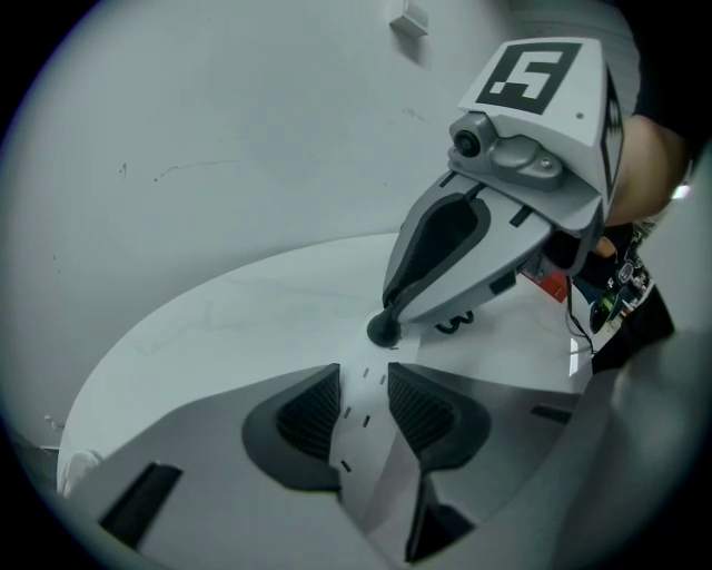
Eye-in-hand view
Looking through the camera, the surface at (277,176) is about 244mm away.
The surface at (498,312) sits 200mm from the camera.
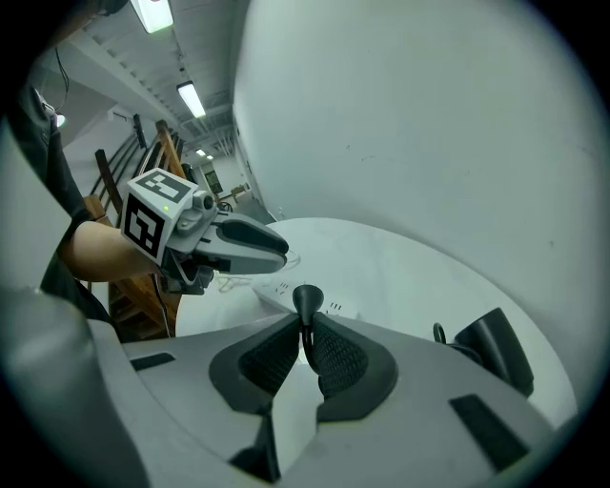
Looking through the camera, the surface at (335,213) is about 627mm away.
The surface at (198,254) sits 123mm from the camera.
